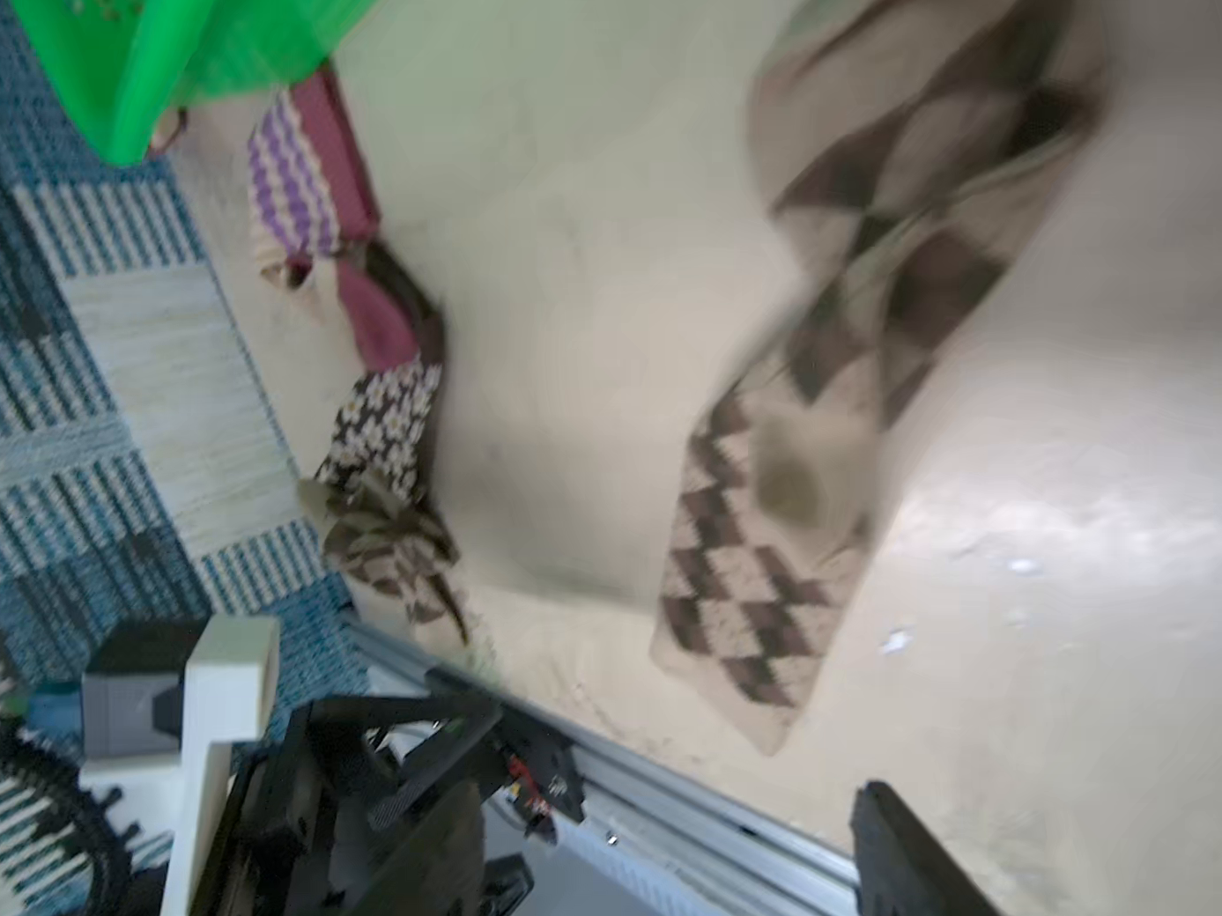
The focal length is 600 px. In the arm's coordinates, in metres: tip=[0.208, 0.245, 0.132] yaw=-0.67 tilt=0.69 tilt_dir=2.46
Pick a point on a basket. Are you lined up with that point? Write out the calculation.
Basket: at (151, 40)
Spot straight below the gripper: (932, 521)
Error right in the image ~ -0.224 m
Error up in the image ~ 0.123 m
Image right, in the arm's axes = (cos(yaw), sin(yaw)) = (cos(-0.67), sin(-0.67)) = (0.784, -0.621)
Image up, in the arm's axes = (-sin(yaw), cos(yaw)) = (0.621, 0.784)
Move = error right * image right + error up * image up = -0.224 * (0.784, -0.621) + 0.123 * (0.621, 0.784) = (-0.099, 0.236) m
Target = tip + move = (0.208, 0.245) + (-0.099, 0.236) = (0.109, 0.481) m
Length of the move = sqrt((-0.099)**2 + 0.236**2) = 0.256 m
Lined up (within 0.02 m)? 0.256 >= 0.02, so no
